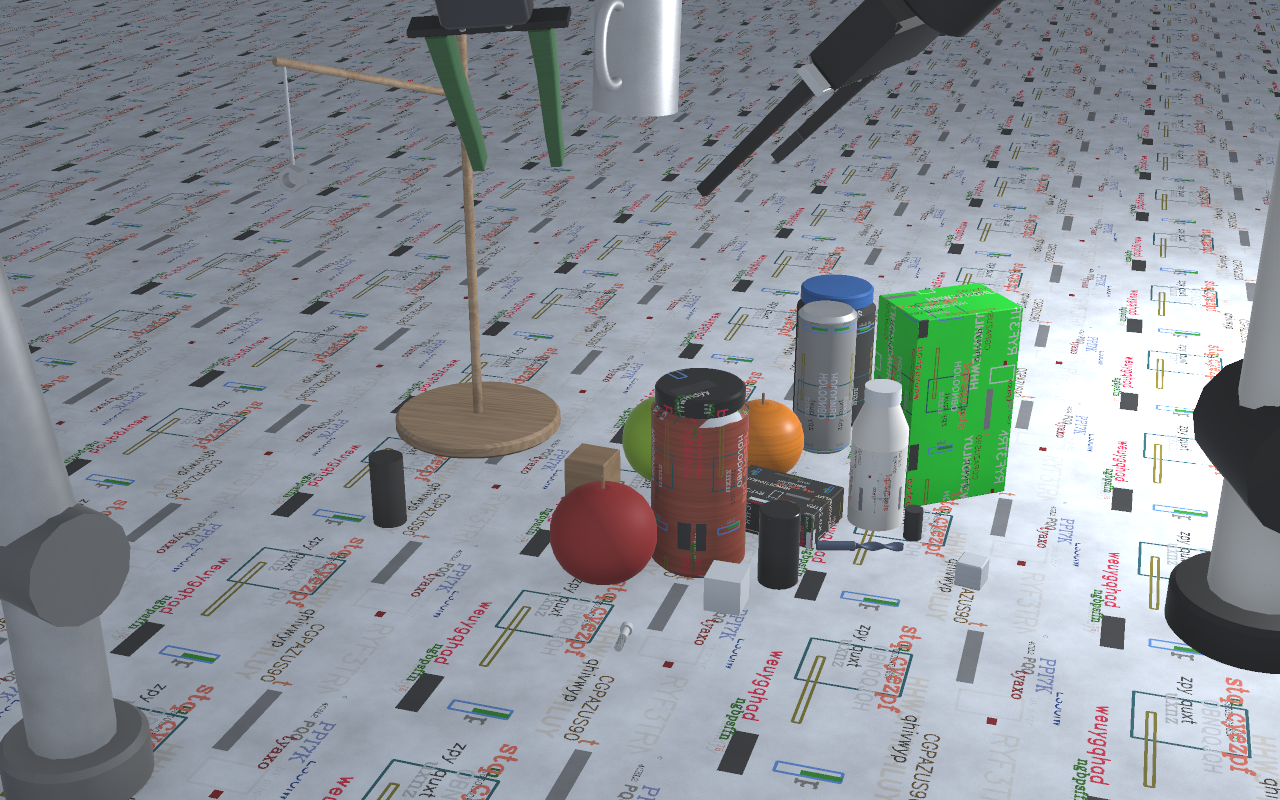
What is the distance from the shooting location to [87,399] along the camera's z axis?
5.057 feet

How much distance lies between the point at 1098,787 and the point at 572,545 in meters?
0.41

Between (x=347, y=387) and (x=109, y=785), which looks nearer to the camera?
(x=109, y=785)

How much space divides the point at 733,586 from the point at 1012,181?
1.33 metres

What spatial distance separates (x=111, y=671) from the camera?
1.09m

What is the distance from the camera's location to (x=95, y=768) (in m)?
0.93

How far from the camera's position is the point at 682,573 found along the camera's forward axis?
120.7 cm

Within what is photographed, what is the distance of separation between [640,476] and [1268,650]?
543mm

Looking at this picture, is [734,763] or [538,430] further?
[538,430]

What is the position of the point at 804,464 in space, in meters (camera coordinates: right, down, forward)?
(0.149, 0.059, 1.403)

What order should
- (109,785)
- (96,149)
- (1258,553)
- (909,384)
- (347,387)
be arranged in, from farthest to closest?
(96,149) > (347,387) > (909,384) > (1258,553) > (109,785)

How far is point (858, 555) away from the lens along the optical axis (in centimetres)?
124.7

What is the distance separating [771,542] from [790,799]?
262 mm

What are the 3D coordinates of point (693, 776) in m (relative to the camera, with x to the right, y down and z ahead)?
(0.034, 0.239, 0.981)

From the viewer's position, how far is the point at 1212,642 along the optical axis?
109.7 cm

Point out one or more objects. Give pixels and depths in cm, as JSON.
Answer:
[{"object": "cap", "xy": [913, 523], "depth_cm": 126.1}, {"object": "block", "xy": [971, 571], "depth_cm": 119.1}]

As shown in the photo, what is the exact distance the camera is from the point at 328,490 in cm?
135.5

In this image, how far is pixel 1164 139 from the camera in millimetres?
2543
